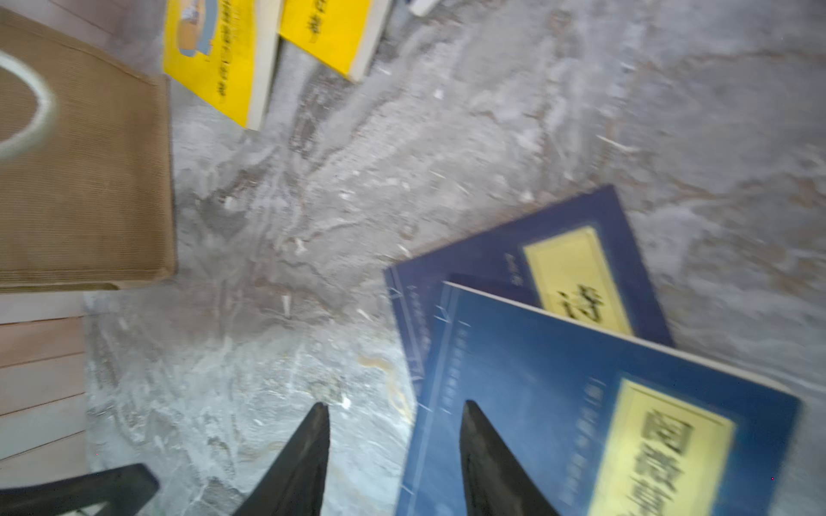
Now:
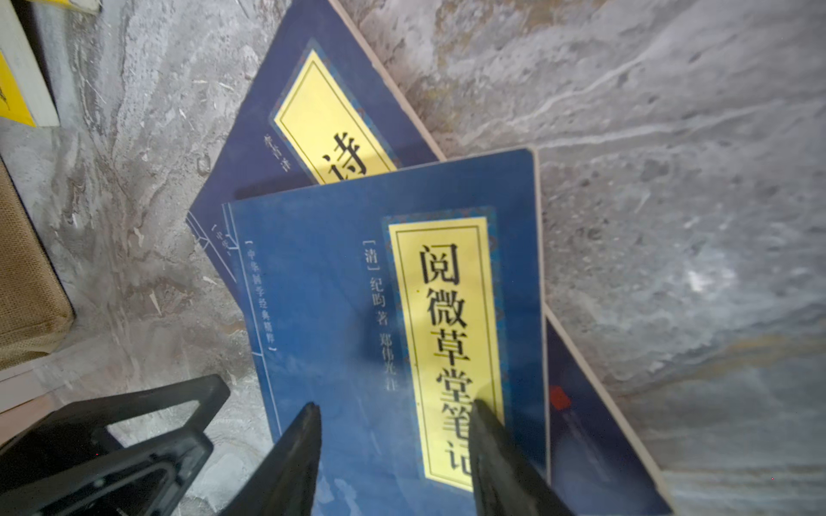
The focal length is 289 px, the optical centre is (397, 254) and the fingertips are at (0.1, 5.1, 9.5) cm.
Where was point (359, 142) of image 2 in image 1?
[603, 301]
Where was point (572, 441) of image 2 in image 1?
out of view
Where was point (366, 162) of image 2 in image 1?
[603, 316]
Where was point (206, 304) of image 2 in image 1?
[349, 331]
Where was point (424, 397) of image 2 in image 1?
out of view
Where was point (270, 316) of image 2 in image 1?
[457, 386]
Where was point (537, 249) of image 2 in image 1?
[778, 477]
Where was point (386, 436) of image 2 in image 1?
out of view
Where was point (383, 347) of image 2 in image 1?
[573, 464]
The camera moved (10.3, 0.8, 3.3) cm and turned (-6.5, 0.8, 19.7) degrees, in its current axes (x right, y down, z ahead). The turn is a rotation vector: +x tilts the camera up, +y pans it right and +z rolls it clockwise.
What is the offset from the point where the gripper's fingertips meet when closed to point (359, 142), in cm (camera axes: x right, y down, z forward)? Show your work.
Match in image 1: (603, 301)
Lens distortion: small
Corrected for the turn = (603, 301) rotated by (6.5, -0.8, -19.7) degrees = (596, 198)
Shift in x = 596 − 359 = 237 px
Pixels from centre = 596 − 397 = 199 px
Depth = (focal length × move right − pixels from centre × move ahead) / shift = (289 × 10.3 − 199 × 3.3) / 237 = (2976.7 − 656.7) / 237 = 2320 / 237 = 9.8 cm
Right of the camera ≈ -1.3 cm
Down from the camera ≈ -3.5 cm
From the fingertips = (right, down, depth) − fingertips = (-1.3, -3.5, 9.8) − (0.1, 5.1, 9.5) = (-1.4, -8.6, 0.3) cm
Is that point where the fingertips would close? no
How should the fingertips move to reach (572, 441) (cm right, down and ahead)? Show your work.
Match in image 1: out of view, so can't triangulate
Depth ≈ 9.3 cm
Right of the camera ≈ 5.7 cm
Down from the camera ≈ 5.6 cm
From the fingertips = (right, down, depth) − fingertips = (5.7, 5.6, 9.3) − (0.1, 5.1, 9.5) = (5.6, 0.5, -0.2) cm
Is that point where the fingertips would close? no
